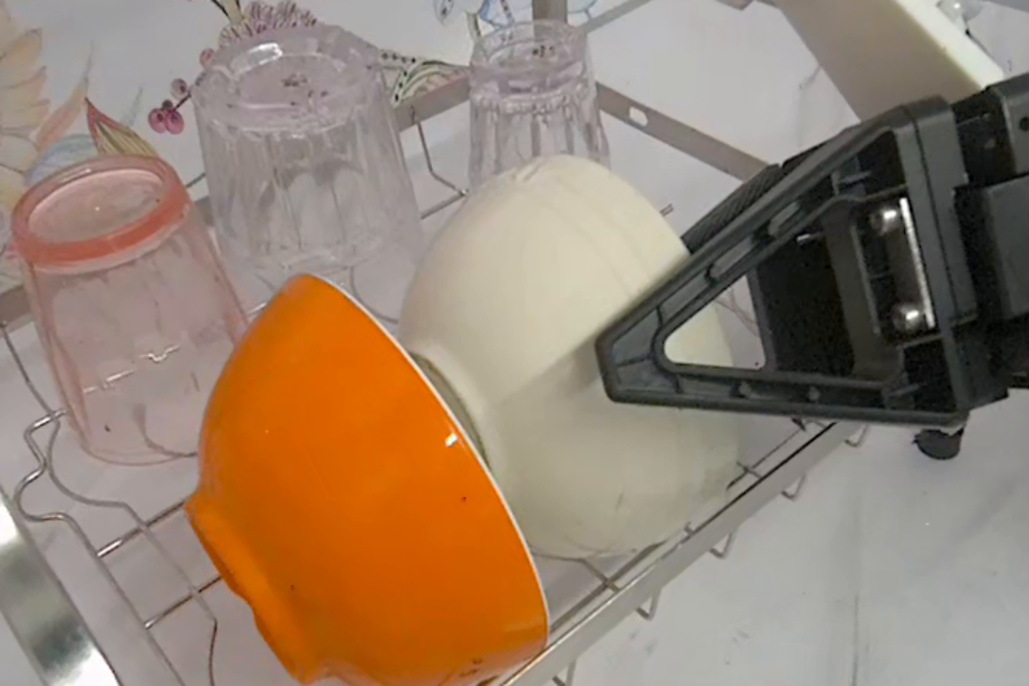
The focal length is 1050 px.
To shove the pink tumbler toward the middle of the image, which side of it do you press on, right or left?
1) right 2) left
2

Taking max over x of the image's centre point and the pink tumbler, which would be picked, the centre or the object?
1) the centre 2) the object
1

